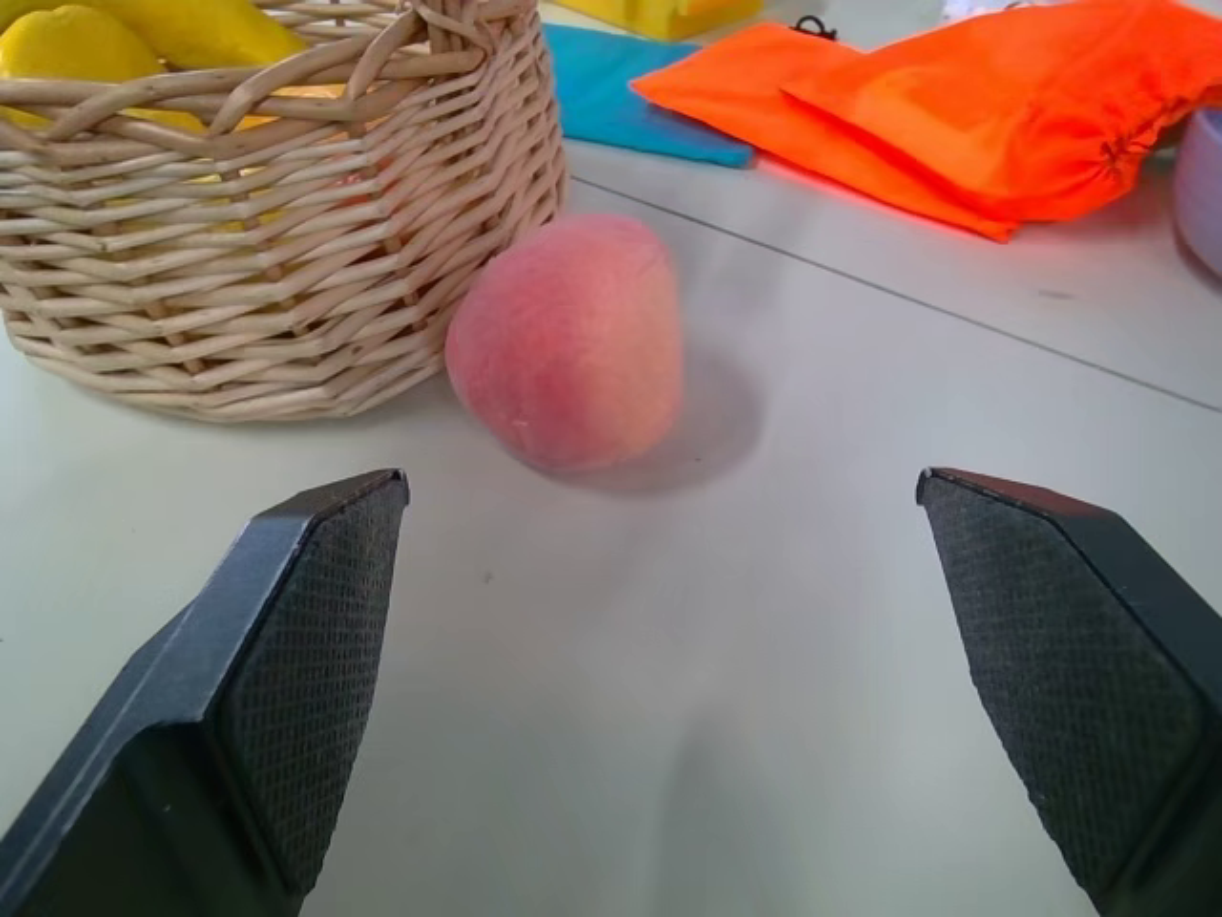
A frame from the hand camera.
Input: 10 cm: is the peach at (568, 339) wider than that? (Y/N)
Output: N
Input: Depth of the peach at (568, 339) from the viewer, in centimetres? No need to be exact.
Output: 19 cm
